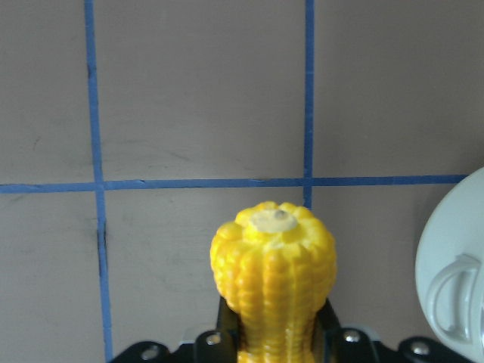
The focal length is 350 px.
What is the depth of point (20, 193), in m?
0.402
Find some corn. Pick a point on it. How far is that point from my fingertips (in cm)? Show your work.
Where the fingertips would meet: at (271, 308), depth ≈ 16.0 cm
Corn: at (273, 256), depth ≈ 12.2 cm
Forward = object depth − fingertip depth = 12.2 − 16.0 = -3.8 cm
Right of the fingertips ≈ -0.2 cm
Down from the fingertips ≈ -3.2 cm
Straight-line distance = √(forward² + right² + down²) = √((-3.8)² + (-0.2)² + (-3.2)²) = 5.0 cm
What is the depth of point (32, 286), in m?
0.417
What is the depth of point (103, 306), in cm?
41.9
